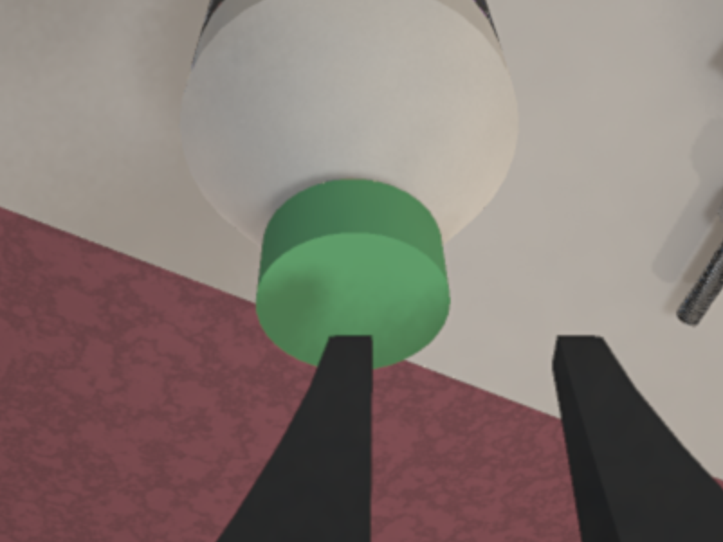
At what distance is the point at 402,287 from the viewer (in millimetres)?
125

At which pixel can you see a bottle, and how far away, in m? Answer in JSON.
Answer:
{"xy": [348, 90], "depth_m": 0.134}

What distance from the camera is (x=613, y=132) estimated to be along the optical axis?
285 millimetres

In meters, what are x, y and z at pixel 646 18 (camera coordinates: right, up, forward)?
(0.091, 0.080, 0.256)

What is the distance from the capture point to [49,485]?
1.788m

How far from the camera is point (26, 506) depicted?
184.1 centimetres

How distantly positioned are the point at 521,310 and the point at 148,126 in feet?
0.551

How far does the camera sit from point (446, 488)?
183.4 cm

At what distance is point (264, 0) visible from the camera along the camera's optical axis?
0.461 feet

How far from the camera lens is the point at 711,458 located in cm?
42.1

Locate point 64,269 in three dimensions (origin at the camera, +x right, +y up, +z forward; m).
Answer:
(-0.491, 0.004, 1.369)

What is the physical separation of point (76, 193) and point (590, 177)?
18.8cm

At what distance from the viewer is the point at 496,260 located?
325 millimetres

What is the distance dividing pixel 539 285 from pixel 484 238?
0.118 ft

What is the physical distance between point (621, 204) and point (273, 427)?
143.1 cm
